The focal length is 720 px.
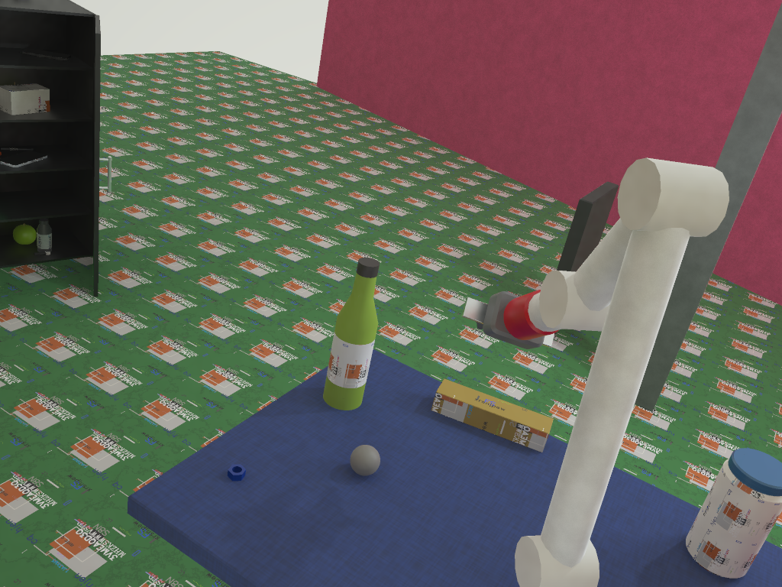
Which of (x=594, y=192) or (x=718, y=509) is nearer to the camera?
(x=718, y=509)

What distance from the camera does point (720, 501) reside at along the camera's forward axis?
0.885 metres

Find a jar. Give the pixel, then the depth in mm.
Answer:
[737,514], 868 mm

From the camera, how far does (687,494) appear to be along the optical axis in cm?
208.2

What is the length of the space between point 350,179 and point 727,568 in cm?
335.4

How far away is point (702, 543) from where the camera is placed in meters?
0.910

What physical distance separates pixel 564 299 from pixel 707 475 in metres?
1.770

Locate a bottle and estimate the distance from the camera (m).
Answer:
(353, 341), 1.018 m

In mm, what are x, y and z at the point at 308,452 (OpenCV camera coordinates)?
(-111, 214, 974)

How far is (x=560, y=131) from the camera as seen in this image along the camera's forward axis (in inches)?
171.85

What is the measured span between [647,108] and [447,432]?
3368mm

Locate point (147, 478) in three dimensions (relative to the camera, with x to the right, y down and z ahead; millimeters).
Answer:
(-586, 445, 1733)

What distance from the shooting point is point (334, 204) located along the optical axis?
3645 mm

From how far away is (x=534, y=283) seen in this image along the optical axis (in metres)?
3.238

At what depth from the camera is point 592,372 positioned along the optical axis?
0.646 m

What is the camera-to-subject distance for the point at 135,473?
1741 millimetres

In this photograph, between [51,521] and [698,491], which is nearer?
[51,521]

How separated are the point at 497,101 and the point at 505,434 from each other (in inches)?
154.23

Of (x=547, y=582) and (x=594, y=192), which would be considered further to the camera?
(x=594, y=192)
